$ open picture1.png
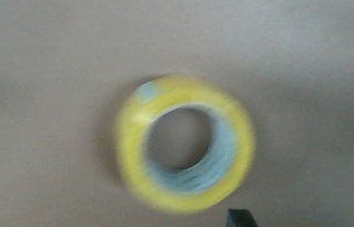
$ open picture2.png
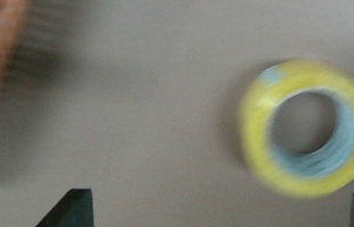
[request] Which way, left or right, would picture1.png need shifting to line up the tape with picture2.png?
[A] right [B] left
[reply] A
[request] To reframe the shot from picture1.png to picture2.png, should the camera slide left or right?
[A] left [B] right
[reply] A
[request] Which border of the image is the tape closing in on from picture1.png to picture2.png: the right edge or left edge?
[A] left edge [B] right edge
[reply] B
